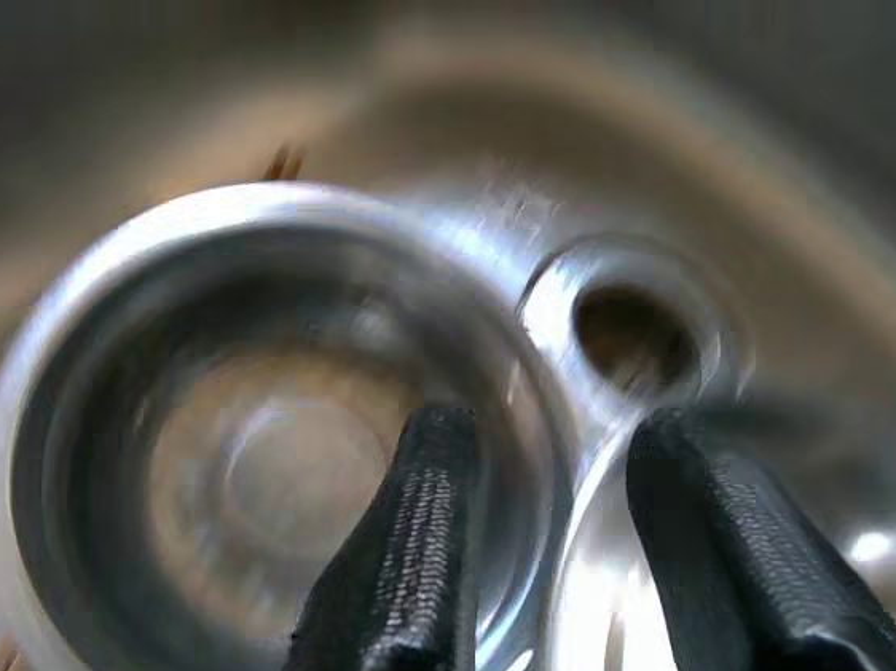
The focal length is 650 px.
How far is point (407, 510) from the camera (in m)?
0.067
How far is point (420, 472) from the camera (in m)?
0.073
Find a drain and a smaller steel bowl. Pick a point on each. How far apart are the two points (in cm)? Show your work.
Drain: pixel (633, 341), depth ~ 28.4 cm
Smaller steel bowl: pixel (275, 391), depth ~ 22.7 cm
Difference in the image plane ~ 13.9 cm
Depth difference = 28.4 - 22.7 = 5.7 cm
Total distance = sqrt(difference in the image plane**2 + depth difference**2) = sqrt(13.9**2 + 5.7**2) = 15.0 cm
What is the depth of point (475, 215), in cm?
28.6
